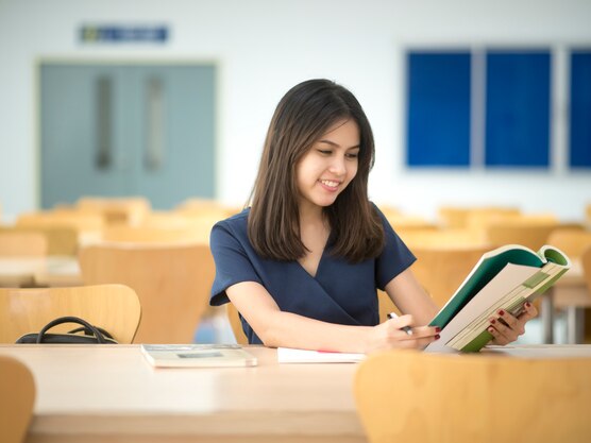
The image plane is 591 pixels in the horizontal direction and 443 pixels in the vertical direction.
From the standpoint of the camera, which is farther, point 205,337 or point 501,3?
point 501,3

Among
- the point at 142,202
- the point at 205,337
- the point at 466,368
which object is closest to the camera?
the point at 466,368

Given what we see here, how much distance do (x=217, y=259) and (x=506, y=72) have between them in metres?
9.34

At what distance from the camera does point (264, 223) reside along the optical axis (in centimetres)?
230

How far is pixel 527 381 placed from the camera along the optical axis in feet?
4.29

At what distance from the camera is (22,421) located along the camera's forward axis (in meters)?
1.42

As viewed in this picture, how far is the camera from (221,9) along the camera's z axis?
11056 mm

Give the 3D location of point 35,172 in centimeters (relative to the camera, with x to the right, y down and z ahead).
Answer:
(-296, -56, 1133)

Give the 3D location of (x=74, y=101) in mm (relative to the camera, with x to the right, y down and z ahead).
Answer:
(-2497, -1360, 11271)

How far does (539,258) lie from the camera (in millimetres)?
1842

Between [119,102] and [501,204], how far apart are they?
446 cm

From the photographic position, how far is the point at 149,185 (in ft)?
37.2

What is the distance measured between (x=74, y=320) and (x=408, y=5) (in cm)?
945

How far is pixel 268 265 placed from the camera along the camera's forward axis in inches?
90.4

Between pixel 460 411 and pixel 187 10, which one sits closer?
pixel 460 411

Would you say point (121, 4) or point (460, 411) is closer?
point (460, 411)

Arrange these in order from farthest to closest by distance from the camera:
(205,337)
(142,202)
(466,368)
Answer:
(142,202) → (205,337) → (466,368)

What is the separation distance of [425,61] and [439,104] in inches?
20.2

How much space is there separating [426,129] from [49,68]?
4.31m

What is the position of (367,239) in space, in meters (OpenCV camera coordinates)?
(0.17, 0.04, 2.37)

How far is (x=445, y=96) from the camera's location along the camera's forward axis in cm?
1106

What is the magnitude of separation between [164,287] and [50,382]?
212cm

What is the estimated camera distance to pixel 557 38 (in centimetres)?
1105
